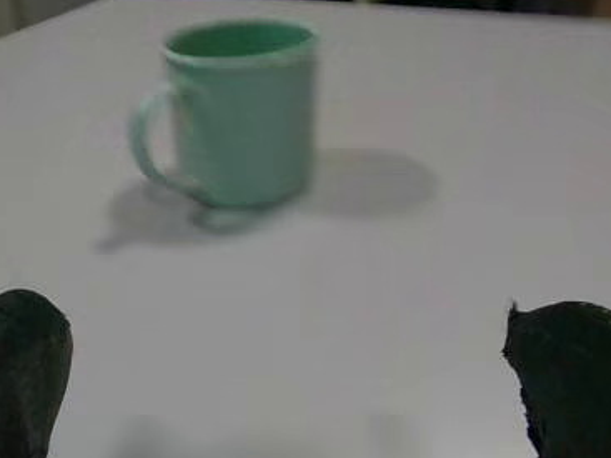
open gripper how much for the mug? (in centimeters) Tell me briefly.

Edge to edge, the mug spans 9 centimeters.

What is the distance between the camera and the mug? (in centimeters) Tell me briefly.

The mug appears at a camera distance of 31 centimeters.

